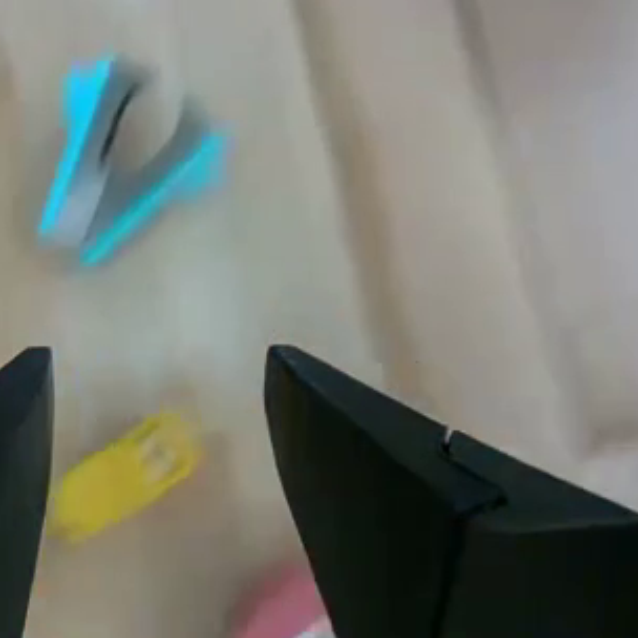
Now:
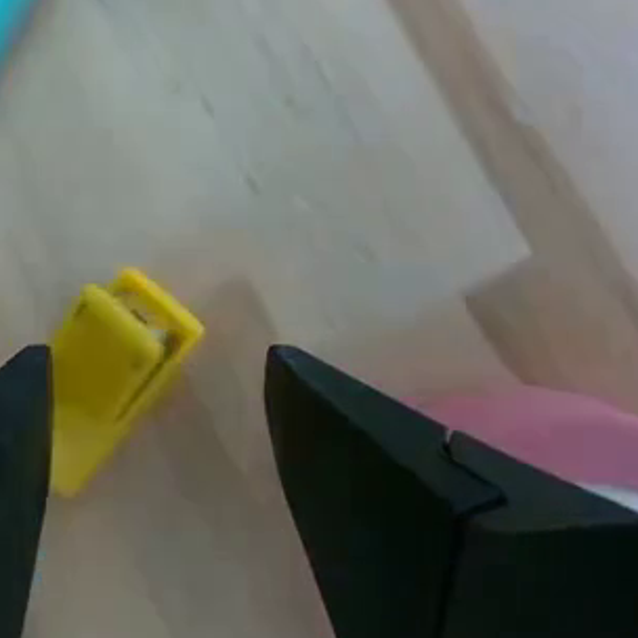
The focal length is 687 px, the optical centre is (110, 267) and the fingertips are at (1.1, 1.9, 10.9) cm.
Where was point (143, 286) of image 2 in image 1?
[167, 423]
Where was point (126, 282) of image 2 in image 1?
[157, 419]
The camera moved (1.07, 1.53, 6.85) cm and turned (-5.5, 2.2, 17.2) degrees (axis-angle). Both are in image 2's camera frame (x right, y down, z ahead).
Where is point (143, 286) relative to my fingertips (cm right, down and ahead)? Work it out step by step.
Match in image 1: (167, 423)
Lens distortion: small
Without the rotation = (167, 423) rotated by (5.5, -2.2, -17.2) degrees = (173, 336)
Disparity in y = 336 - 286 = 50 px
Pixels from centre = 336 - 267 = 69 px
Depth = (focal length * move down - pixels from centre * move ahead) / disparity = (687 * 1.53 - 69 * 6.85) / 50 = (1051.11 - 472.65) / 50 = 578.46 / 50 = 11.6 cm
Right of the camera = (x - centre x) * depth / focal length = (143 - 110) * 11.6 / 687 = 0.6 cm
Down from the camera = (y - centre y) * depth / focal length = (286 - 267) * 11.6 / 687 = 0.3 cm
Offset = (right, down, depth) - fingertips = (0.6, 0.3, 11.6) - (1.1, 1.9, 10.9) = (-0.5, -1.6, 0.7) cm
Between the fingers? maybe
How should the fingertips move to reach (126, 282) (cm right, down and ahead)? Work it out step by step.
Match in image 1: (157, 419)
Lens distortion: small
Without the rotation = (157, 419) rotated by (5.5, -2.2, -17.2) degrees = (163, 335)
Disparity in y = 335 - 282 = 53 px
Pixels from centre = 335 - 267 = 68 px
Depth = (focal length * move down - pixels from centre * move ahead) / disparity = (687 * 1.53 - 68 * 6.85) / 53 = (1051.11 - 465.8) / 53 = 585.31 / 53 = 11.0 cm
Right of the camera = (x - centre x) * depth / focal length = (126 - 110) * 11.0 / 687 = 0.3 cm
Down from the camera = (y - centre y) * depth / focal length = (282 - 267) * 11.0 / 687 = 0.2 cm
Offset = (right, down, depth) - fingertips = (0.3, 0.2, 11.0) - (1.1, 1.9, 10.9) = (-0.8, -1.7, 0.1) cm
Between the fingers? maybe
